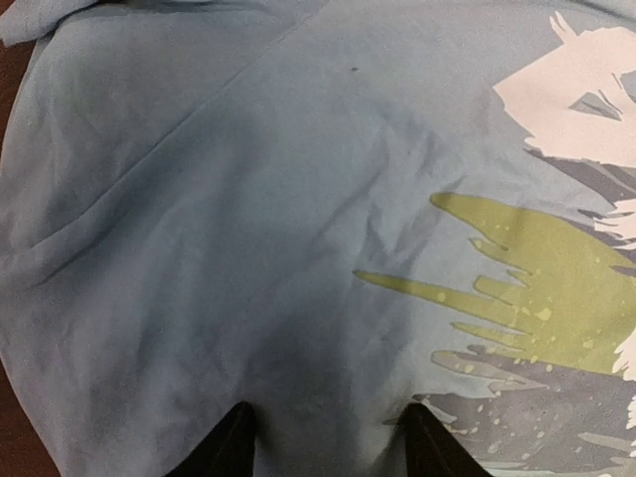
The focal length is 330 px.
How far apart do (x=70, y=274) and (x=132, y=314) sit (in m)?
0.024

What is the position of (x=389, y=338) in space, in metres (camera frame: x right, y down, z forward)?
(0.018, 0.025, 0.091)

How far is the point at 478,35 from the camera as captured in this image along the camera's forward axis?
0.092 metres

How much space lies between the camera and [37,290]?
76mm

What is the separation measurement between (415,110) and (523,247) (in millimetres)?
54

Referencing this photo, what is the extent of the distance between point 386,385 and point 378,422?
12 millimetres

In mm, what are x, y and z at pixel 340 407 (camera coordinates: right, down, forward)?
(4, 46, 89)

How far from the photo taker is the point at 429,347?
0.091 m

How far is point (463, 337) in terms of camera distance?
92 millimetres

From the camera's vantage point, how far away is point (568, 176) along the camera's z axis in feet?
0.304

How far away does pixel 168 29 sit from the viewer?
0.281ft

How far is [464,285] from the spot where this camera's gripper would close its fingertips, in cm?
5.8

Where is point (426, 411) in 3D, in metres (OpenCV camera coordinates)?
(0.028, 0.046, 0.084)

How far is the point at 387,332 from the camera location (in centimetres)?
9.1

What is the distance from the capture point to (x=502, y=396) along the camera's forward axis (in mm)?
90

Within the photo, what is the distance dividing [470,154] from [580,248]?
2.03 inches

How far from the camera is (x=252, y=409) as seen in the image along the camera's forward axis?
0.090 m

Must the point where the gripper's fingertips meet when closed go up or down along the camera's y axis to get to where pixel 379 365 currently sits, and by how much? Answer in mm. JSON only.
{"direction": "up", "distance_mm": 20}

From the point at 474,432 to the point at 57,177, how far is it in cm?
15.6

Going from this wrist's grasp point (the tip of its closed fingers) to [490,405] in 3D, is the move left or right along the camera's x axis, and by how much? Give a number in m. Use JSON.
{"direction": "right", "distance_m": 0.050}

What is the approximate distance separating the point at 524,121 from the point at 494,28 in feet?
0.120

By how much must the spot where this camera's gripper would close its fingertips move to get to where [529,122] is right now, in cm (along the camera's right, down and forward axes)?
(6.7, -9.5, 0.0)
